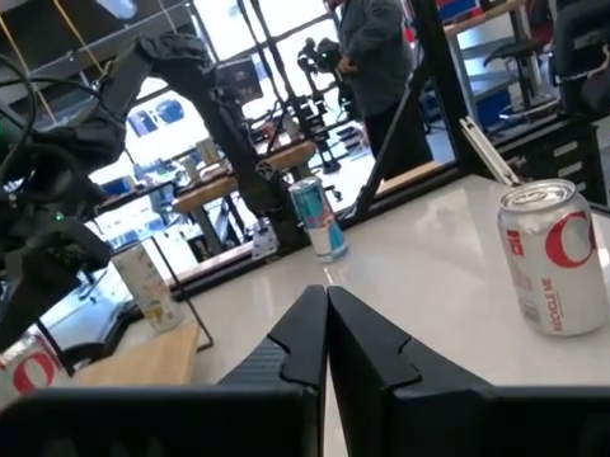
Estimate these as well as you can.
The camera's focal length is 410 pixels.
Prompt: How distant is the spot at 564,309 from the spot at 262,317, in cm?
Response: 38.3 centimetres.

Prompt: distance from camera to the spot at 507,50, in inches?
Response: 134.0 inches.

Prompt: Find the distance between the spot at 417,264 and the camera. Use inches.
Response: 22.4 inches.

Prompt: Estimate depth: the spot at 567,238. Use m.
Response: 0.317 metres.

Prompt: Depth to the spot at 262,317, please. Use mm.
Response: 600 millimetres.

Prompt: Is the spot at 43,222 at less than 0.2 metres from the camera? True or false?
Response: False.

